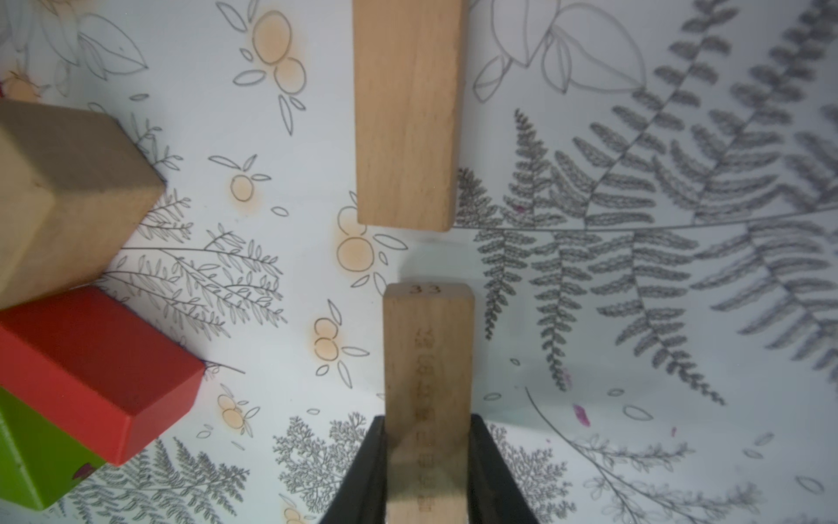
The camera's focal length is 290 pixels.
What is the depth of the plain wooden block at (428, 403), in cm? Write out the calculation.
Real size: about 2.4 cm
Edges: (385, 403), (470, 403)
Size in the image = 470 - 385 = 85 px
Depth = focal length * real size / size in the image = 290 * 2.4 / 85 = 8.2 cm
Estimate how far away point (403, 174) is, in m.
0.07
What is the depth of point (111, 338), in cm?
11.0
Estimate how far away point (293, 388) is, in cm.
11.8
